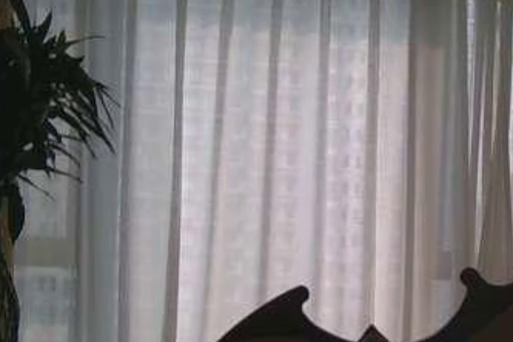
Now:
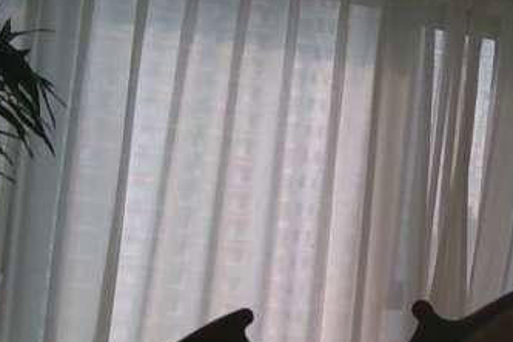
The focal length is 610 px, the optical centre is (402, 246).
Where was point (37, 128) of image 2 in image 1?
[97, 129]
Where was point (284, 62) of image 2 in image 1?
[320, 45]
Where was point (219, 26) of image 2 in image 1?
[255, 15]
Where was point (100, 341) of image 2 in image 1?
[169, 325]
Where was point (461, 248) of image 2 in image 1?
[506, 215]
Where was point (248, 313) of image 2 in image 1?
[304, 290]
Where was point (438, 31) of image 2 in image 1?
[469, 0]
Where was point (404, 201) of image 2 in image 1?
[446, 172]
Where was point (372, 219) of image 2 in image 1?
[416, 193]
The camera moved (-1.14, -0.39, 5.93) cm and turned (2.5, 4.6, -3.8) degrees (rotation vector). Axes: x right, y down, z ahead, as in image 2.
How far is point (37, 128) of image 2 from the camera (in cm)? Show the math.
Match in image 1: (97, 129)
Lens distortion: small
With the camera's turn undone = (97, 129) rotated by (-2.5, -4.6, 3.8) degrees = (44, 130)
Shift in x = 44 - 37 = 7 px, too small to triangulate
Estimated depth: about 182.9 cm
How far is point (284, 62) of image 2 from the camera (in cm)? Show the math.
Match in image 1: (320, 45)
Lens distortion: small
With the camera's turn undone = (320, 45) rotated by (-2.5, -4.6, 3.8) degrees = (284, 65)
Shift in y = 65 - 62 = 3 px, too small to triangulate
Estimated depth: about 249.6 cm
